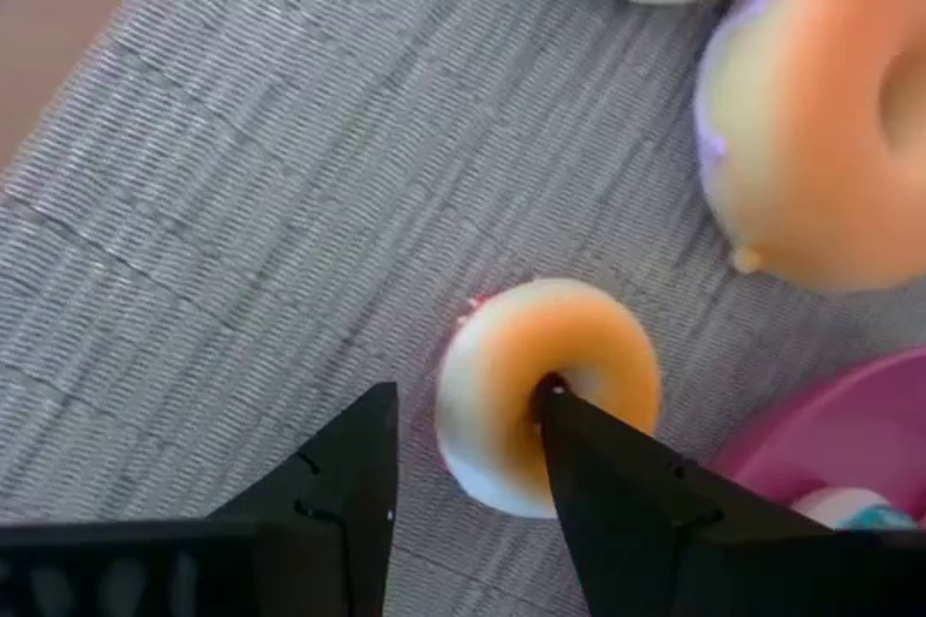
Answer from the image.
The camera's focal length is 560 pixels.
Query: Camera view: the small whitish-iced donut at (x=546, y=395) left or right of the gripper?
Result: In the photo, the small whitish-iced donut at (x=546, y=395) is found to the right of the gripper.
